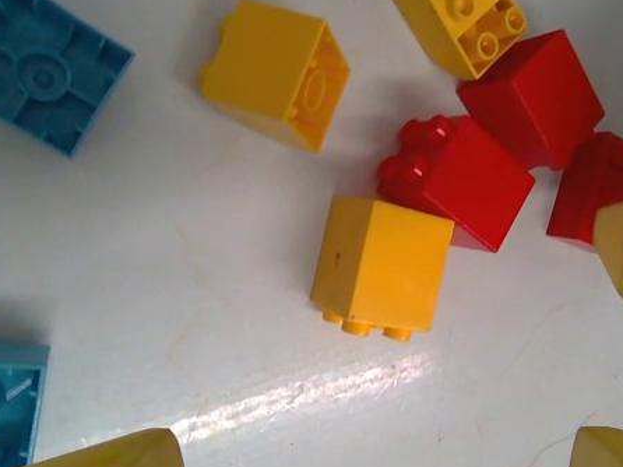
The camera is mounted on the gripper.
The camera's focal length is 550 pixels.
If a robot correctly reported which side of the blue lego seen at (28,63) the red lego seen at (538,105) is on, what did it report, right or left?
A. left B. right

B

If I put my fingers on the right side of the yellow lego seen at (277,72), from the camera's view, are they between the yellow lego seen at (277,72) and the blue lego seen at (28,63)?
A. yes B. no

B

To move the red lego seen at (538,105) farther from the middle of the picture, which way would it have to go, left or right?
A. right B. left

A

